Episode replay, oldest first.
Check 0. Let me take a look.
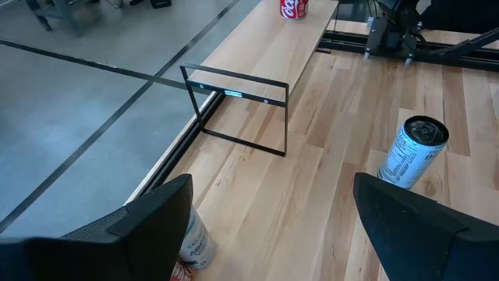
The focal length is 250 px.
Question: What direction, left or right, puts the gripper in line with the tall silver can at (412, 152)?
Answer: Right.

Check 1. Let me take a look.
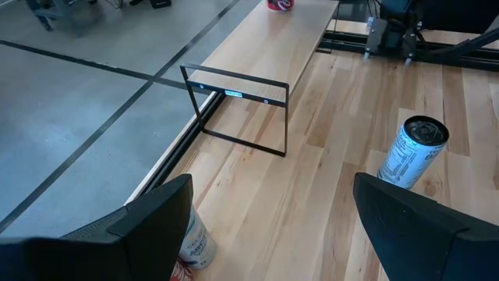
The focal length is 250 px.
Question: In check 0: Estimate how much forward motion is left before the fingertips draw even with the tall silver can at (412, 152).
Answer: 219 millimetres.

